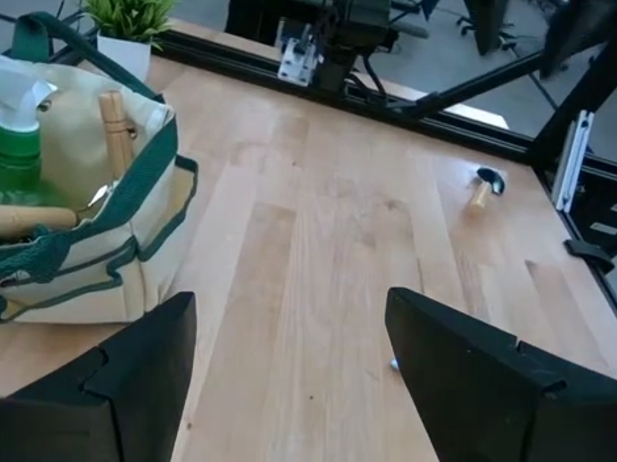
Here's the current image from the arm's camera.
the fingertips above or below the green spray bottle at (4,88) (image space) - Below.
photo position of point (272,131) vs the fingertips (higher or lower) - Higher.
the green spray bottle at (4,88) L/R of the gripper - Left.
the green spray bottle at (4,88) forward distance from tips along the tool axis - 15.5 cm.
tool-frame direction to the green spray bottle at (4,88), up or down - Up.
